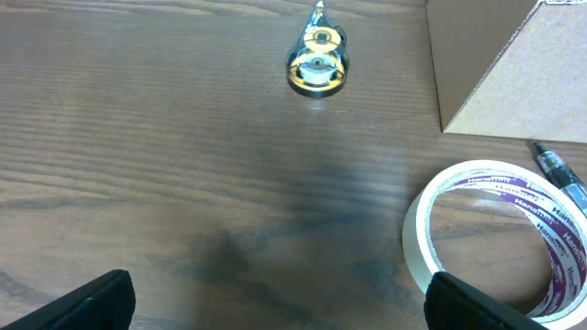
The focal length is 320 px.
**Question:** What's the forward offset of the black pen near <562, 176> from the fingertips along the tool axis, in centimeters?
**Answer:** 10.3 cm

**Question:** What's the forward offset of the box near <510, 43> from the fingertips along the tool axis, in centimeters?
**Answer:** 9.2 cm

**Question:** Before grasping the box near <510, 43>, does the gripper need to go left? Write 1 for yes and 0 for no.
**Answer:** 0

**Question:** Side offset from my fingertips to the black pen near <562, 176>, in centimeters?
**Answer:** right: 17.5 cm

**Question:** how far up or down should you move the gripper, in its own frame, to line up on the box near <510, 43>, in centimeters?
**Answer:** up: 6.3 cm

